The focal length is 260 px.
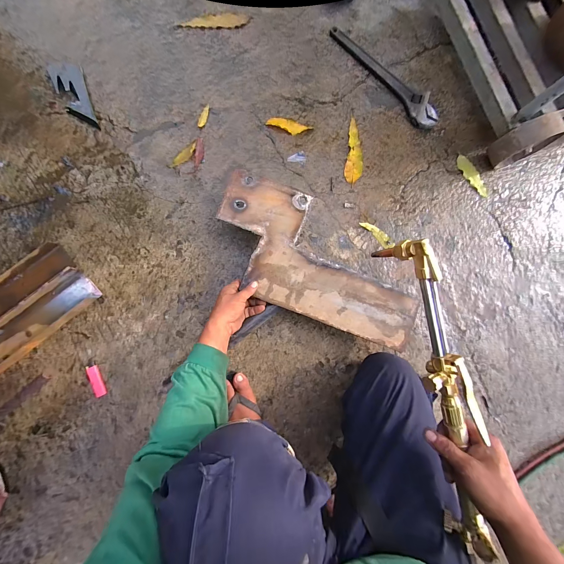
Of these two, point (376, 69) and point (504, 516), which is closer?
point (504, 516)

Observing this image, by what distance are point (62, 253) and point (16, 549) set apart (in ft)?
2.166

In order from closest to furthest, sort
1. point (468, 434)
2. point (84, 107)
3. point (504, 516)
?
point (504, 516) < point (468, 434) < point (84, 107)

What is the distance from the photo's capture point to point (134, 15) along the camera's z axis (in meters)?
0.729

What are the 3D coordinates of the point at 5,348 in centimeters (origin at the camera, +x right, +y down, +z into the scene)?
(-62.4, 14.9, 59.1)

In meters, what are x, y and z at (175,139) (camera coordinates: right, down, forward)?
(-0.277, -0.373, 0.683)

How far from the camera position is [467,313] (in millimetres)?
681

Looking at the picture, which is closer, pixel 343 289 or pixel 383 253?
pixel 383 253

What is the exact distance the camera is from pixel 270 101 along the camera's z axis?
28.05 inches

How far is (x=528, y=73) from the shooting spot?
27.42 inches

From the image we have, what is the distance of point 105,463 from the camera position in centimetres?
58.4

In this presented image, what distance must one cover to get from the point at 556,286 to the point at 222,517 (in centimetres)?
97.1

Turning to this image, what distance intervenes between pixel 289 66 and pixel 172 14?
0.360m

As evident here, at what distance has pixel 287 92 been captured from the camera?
0.719 metres

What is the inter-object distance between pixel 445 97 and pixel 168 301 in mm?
957

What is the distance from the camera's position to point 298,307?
1.892 feet

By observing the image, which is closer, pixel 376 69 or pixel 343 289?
pixel 343 289

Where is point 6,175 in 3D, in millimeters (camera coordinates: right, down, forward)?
(-677, -261, 644)

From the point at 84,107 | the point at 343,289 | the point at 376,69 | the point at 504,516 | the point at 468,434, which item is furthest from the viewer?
the point at 376,69

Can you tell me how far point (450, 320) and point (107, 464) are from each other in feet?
2.892

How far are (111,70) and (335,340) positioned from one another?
915mm

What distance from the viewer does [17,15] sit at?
715 millimetres

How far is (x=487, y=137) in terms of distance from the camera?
745mm
